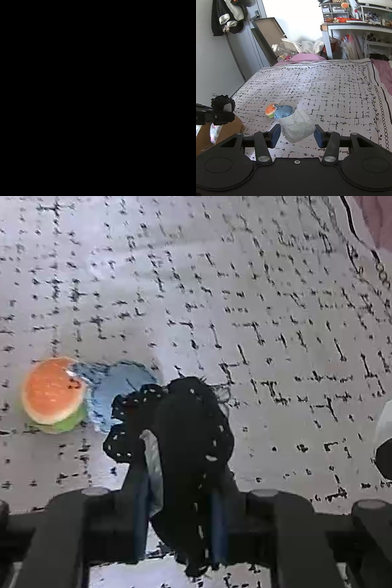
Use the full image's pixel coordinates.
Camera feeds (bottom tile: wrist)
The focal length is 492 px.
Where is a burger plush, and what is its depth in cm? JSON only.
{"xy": [52, 394], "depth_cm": 34.5}
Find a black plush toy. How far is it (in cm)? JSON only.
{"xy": [186, 434], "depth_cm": 13.0}
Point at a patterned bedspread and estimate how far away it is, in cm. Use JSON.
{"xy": [67, 270], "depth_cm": 48.6}
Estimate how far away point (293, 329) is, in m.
0.457
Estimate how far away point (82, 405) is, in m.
0.348
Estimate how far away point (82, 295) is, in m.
0.466
